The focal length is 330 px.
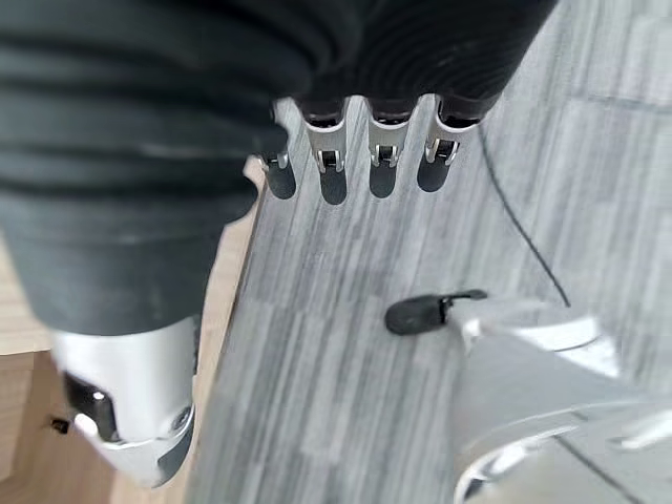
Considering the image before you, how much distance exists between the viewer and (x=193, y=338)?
0.07m

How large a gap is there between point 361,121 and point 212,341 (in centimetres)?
50.6

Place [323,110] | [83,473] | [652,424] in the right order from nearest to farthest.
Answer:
[323,110] < [652,424] < [83,473]

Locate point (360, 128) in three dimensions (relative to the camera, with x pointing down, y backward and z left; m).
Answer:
(-0.262, -0.630, -0.079)

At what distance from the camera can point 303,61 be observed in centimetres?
6.2

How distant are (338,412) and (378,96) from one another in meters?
0.62

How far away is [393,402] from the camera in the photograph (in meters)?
0.61

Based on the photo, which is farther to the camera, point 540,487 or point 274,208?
point 274,208

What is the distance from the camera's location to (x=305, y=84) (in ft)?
0.22

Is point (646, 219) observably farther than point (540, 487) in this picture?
Yes

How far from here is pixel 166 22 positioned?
4.4cm

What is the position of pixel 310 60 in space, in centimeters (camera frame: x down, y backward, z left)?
(-3.9, -6.3, 0.2)

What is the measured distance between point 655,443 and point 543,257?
479 mm

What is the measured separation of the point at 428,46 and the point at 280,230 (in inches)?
23.38

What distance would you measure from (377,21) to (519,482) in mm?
231

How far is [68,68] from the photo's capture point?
40 millimetres

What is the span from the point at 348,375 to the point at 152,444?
57.5cm

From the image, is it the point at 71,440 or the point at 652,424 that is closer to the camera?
the point at 652,424

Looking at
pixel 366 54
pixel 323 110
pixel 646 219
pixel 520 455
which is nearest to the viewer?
pixel 366 54

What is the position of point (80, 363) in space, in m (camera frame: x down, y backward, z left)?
(0.018, -0.062, 0.045)

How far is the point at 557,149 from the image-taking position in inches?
22.47

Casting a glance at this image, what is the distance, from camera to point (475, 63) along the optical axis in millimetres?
75

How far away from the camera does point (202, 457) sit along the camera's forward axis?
66.9 cm
